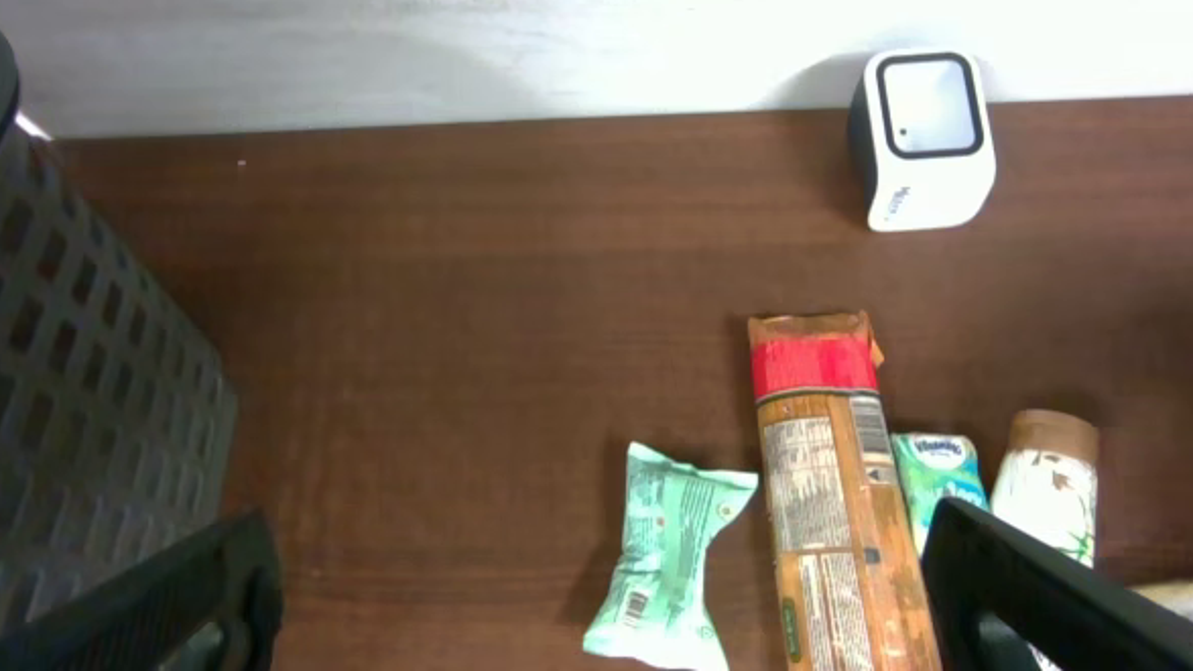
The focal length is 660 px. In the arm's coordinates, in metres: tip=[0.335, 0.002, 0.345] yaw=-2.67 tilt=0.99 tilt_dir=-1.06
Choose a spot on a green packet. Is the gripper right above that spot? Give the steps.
Green packet: at (651, 627)
Going straight down, the gripper lands at: (634, 656)
Gap right in the picture ~ 0.010 m
Gap up in the picture ~ 0.014 m
Picture right, in the arm's axes = (cos(yaw), sin(yaw)) = (cos(-2.67), sin(-2.67)) = (-0.891, -0.454)
Picture up, in the arm's axes = (-sin(yaw), cos(yaw)) = (0.454, -0.891)
Move = gap right * picture right + gap up * picture up = 0.010 * (-0.891, -0.454) + 0.014 * (0.454, -0.891) = (-0.003, -0.017) m
Target = tip + move = (0.335, 0.002) + (-0.003, -0.017) = (0.332, -0.015) m
Length of the move = sqrt((-0.003)**2 + (-0.017)**2) = 0.017 m
Lined up (within 0.02 m)? 0.017 < 0.02, so yes
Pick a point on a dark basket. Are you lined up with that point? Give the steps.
Dark basket: at (96, 405)
Going straight down, the gripper lands at: (634, 656)
Gap right in the picture ~ -0.267 m
Gap up in the picture ~ 0.101 m
Picture right, in the arm's axes = (cos(yaw), sin(yaw)) = (cos(-2.67), sin(-2.67)) = (-0.891, -0.454)
Picture up, in the arm's axes = (-sin(yaw), cos(yaw)) = (0.454, -0.891)
Move = gap right * picture right + gap up * picture up = -0.267 * (-0.891, -0.454) + 0.101 * (0.454, -0.891) = (0.284, 0.031) m
Target = tip + move = (0.335, 0.002) + (0.284, 0.031) = (0.619, 0.033) m
Length of the move = sqrt(0.284**2 + 0.031**2) = 0.286 m
Lined up (within 0.02 m)? 0.286 >= 0.02, so no
